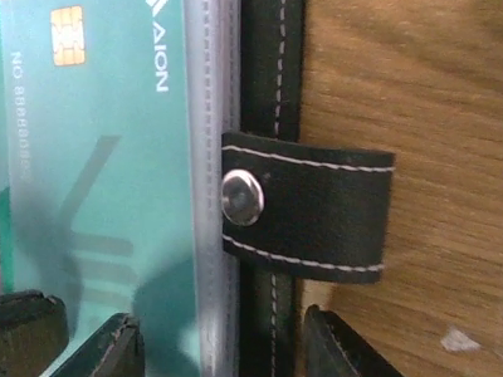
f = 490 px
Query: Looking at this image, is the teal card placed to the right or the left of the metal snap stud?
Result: left
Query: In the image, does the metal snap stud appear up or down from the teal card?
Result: down
